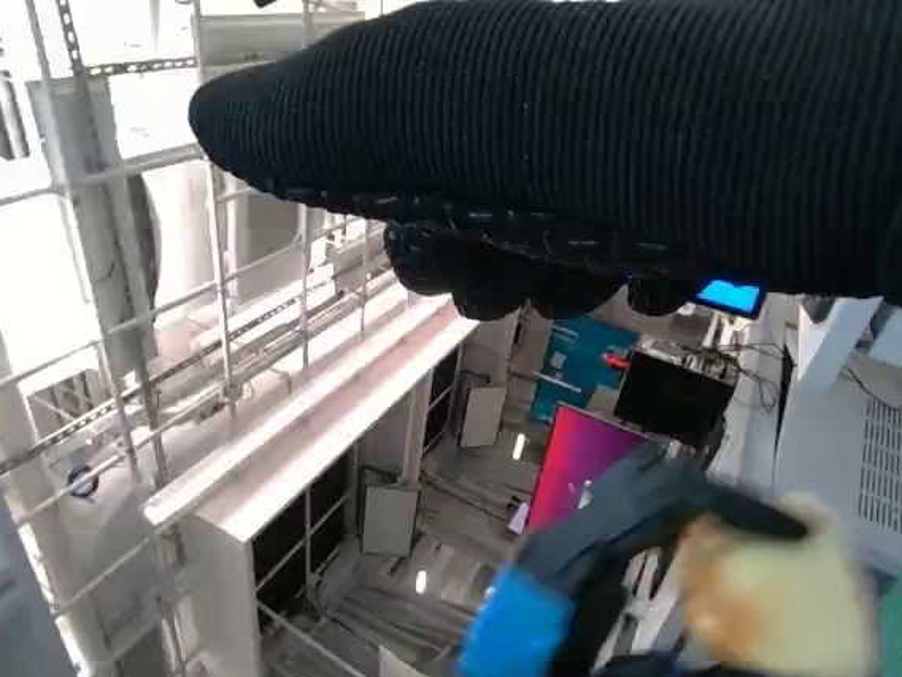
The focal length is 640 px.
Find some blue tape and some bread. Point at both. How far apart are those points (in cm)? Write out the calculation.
Blue tape: pixel (518, 631), depth ≈ 20.9 cm
Bread: pixel (775, 607), depth ≈ 19.5 cm
Offset across the image ≈ 7.9 cm
Depth offset = 20.9 − 19.5 = 1.4 cm
Total distance = √(offset across the image² + depth offset²) = √(7.9² + 1.4²) = 8.0 cm
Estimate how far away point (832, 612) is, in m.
0.193
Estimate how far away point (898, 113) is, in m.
0.081
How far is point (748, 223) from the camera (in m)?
0.095
